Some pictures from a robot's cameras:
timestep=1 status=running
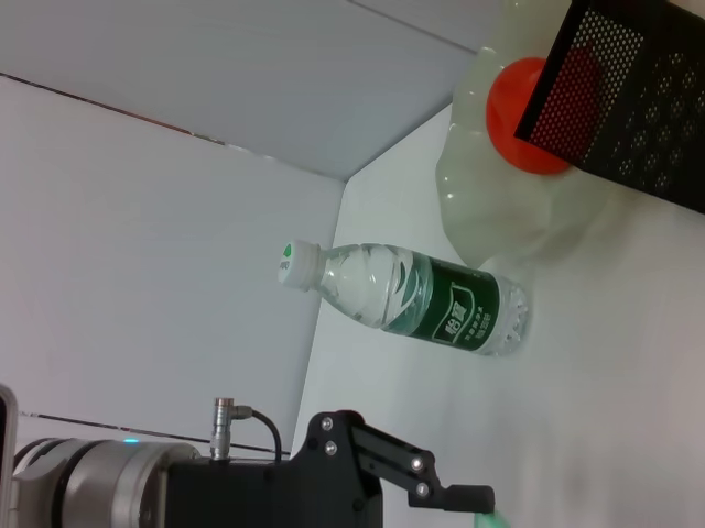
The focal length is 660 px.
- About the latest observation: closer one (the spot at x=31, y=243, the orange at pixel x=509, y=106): the orange at pixel x=509, y=106
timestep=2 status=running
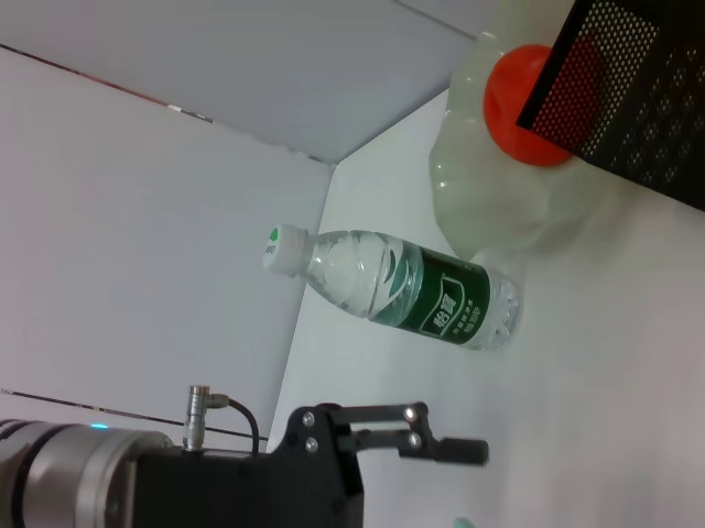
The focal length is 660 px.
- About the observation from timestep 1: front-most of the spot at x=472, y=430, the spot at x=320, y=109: the spot at x=472, y=430
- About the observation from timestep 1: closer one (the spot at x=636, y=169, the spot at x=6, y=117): the spot at x=636, y=169
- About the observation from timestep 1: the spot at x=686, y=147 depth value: 0.285 meters
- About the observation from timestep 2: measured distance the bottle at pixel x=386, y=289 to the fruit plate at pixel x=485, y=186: 0.132 meters
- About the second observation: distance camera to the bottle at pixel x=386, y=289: 0.429 meters
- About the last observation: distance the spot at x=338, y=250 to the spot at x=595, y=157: 0.198 meters
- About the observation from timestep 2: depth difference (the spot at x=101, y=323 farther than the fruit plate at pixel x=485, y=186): 0.338 meters
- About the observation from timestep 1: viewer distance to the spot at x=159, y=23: 0.671 meters
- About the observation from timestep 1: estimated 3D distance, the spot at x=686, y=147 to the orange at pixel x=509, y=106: 0.183 meters
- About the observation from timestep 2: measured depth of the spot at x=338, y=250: 0.429 meters
